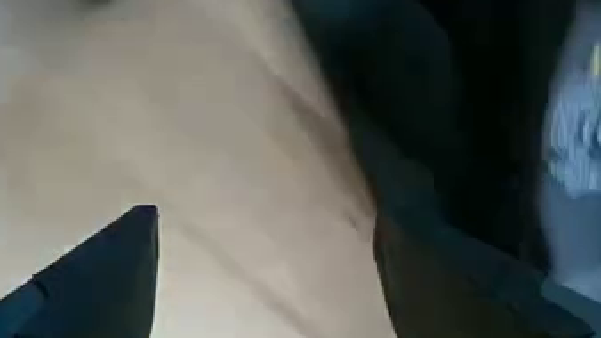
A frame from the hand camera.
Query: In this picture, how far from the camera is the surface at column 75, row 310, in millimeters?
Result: 64 mm.
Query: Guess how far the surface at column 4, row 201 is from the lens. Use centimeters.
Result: 14.4 cm from the camera.
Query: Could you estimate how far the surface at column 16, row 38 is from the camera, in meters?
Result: 0.137 m from the camera.
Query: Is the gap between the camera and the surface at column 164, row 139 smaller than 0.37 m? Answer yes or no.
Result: Yes
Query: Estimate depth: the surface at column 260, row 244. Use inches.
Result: 6.5 in, roughly.
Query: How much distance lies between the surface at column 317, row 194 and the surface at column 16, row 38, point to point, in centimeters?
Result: The distance is about 9.1 cm.
